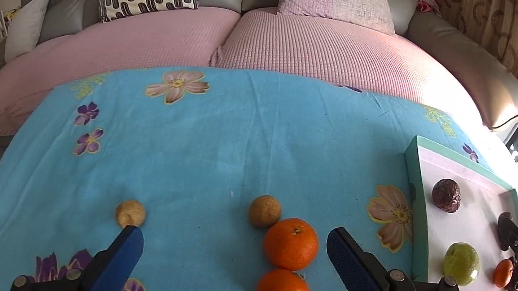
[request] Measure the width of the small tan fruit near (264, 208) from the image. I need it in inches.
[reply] 1.0
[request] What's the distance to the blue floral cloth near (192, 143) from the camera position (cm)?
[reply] 22.3
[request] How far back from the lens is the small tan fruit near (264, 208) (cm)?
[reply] 16.1
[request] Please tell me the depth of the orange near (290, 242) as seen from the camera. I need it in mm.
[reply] 134
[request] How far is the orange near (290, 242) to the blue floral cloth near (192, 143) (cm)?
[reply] 13.9
